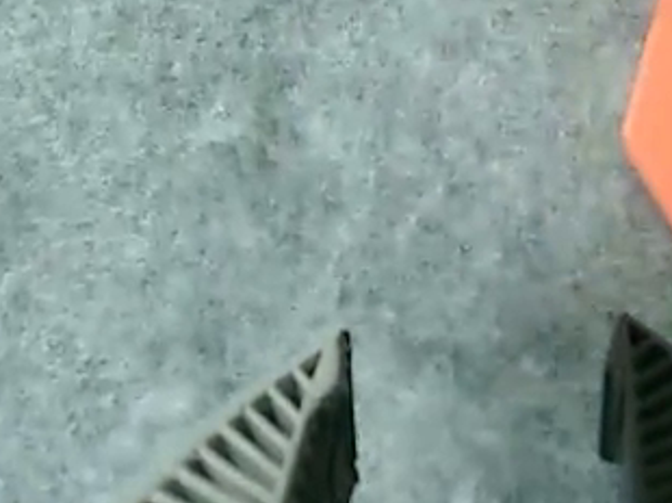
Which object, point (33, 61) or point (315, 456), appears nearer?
point (315, 456)

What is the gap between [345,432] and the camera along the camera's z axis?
4.84 inches

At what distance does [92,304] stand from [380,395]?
0.048m

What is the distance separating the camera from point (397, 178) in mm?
155

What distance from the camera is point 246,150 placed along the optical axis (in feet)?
0.520

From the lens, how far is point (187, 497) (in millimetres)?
98

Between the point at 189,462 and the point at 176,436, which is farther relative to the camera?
the point at 176,436

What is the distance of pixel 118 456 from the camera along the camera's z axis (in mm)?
158

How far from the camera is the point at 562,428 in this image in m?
0.150

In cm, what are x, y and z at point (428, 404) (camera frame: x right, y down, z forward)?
(1.4, 2.4, 15.3)

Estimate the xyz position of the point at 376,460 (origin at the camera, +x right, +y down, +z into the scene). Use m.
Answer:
(0.006, 0.032, 0.154)

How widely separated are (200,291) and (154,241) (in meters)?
0.011

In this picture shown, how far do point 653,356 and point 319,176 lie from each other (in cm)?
6.2

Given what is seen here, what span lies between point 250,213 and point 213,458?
62mm

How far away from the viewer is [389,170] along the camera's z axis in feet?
0.509

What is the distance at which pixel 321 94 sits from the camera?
0.157 metres

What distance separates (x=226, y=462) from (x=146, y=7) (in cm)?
8.9

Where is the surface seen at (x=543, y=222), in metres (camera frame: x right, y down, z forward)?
(0.032, -0.005, 0.151)

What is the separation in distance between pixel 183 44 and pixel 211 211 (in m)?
0.028

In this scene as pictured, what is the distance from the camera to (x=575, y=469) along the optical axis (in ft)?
0.491

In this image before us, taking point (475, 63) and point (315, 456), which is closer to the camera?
point (315, 456)
